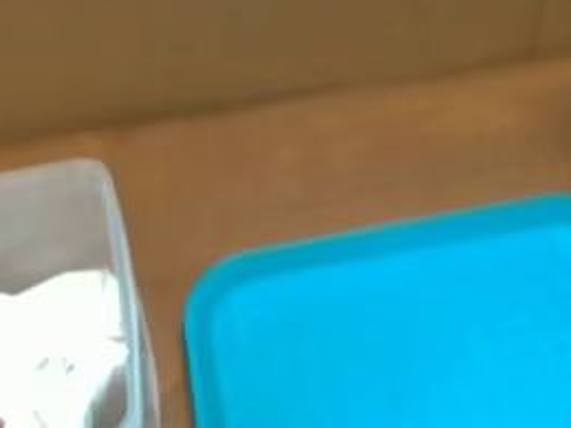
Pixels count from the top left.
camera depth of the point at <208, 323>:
46.2 cm
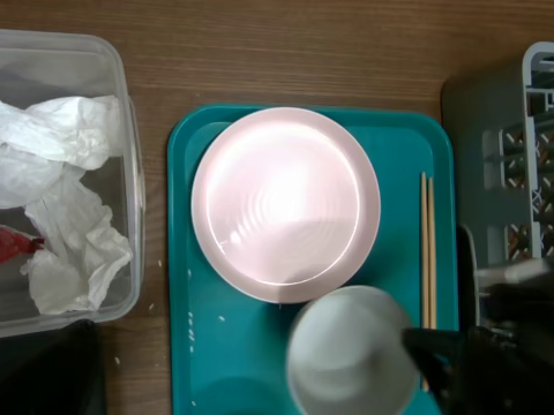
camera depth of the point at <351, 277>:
39.5 cm
